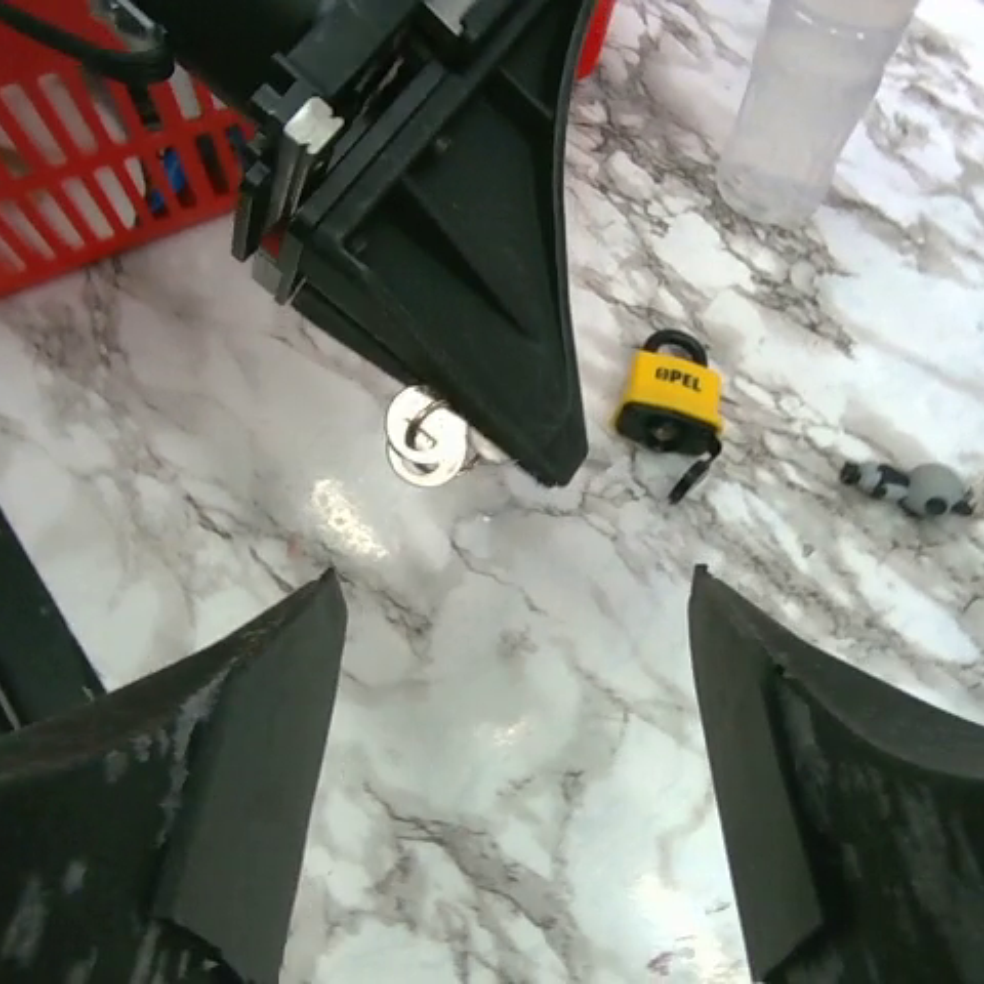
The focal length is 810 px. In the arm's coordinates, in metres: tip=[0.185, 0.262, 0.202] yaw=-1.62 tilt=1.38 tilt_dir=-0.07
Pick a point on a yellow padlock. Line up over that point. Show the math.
Yellow padlock: at (671, 411)
Spot straight below the gripper: (490, 780)
Error right in the picture ≈ 0.077 m
Error up in the picture ≈ 0.154 m
Picture right, in the arm's axes = (cos(yaw), sin(yaw)) = (cos(-1.62), sin(-1.62)) = (-0.049, -0.999)
Picture up, in the arm's axes = (-sin(yaw), cos(yaw)) = (0.999, -0.049)
Move = error right × picture right + error up × picture up = 0.077 × (-0.049, -0.999) + 0.154 × (0.999, -0.049) = (0.150, -0.084) m
New position = tip + move = (0.185, 0.262) + (0.150, -0.084) = (0.335, 0.178) m
Distance to move = √(0.150² + (-0.084)²) = 0.172 m
Lined up before the move (within 0.02 m)? 0.172 ≥ 0.02, so no
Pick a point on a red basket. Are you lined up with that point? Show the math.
Red basket: at (33, 169)
Spot straight below the gripper: (490, 780)
Error right in the picture ≈ -0.203 m
Error up in the picture ≈ 0.234 m
Picture right, in the arm's axes = (cos(yaw), sin(yaw)) = (cos(-1.62), sin(-1.62)) = (-0.049, -0.999)
Picture up, in the arm's axes = (-sin(yaw), cos(yaw)) = (0.999, -0.049)
Move = error right × picture right + error up × picture up = -0.203 × (-0.049, -0.999) + 0.234 × (0.999, -0.049) = (0.244, 0.191) m
New position = tip + move = (0.185, 0.262) + (0.244, 0.191) = (0.429, 0.453) m
Distance to move = √(0.244² + 0.191²) = 0.310 m
Lined up (within 0.02 m)? 0.310 ≥ 0.02, so no
